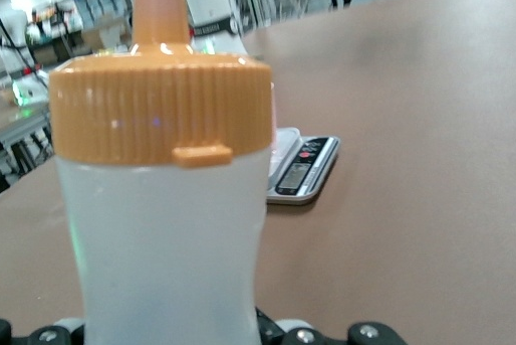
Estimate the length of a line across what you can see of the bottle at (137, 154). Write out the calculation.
Real size ≈ 4.7 cm
Edge pixels: (56, 154), (269, 154)
Size in the image = 269 - 56 = 213 px
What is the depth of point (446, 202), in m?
0.382
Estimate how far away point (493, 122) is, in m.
0.486
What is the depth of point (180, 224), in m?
0.081
